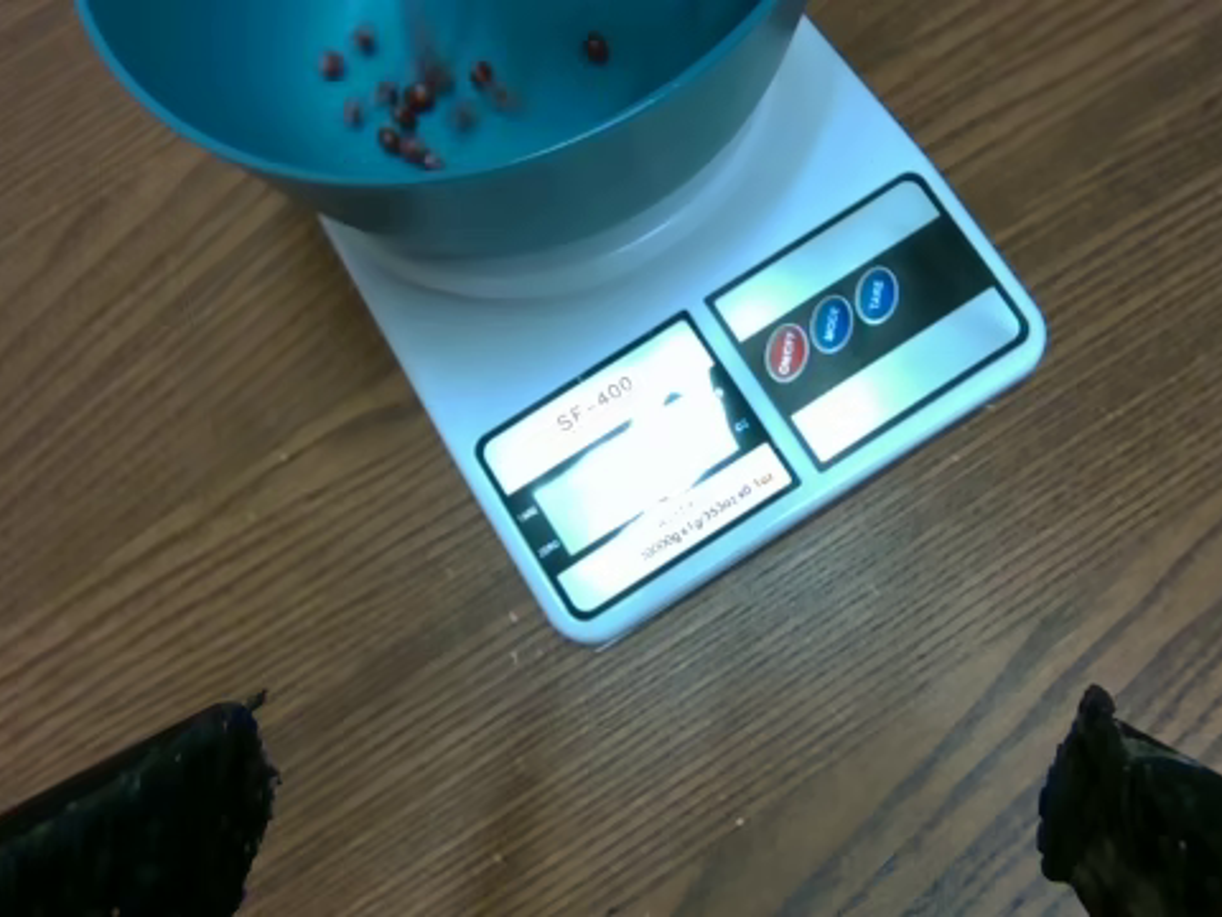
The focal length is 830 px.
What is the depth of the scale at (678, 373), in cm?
22.4
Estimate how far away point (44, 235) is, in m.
0.277
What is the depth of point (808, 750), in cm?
21.0
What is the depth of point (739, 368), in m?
0.219
